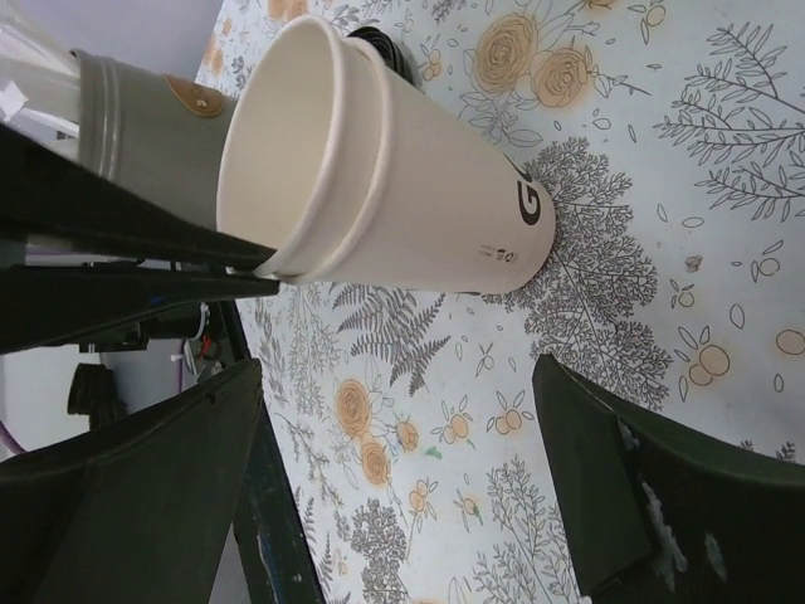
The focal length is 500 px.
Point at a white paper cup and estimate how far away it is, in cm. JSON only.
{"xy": [303, 139], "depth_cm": 20.6}
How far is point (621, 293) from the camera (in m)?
0.21
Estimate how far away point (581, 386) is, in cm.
11.9
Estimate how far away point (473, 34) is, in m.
0.27
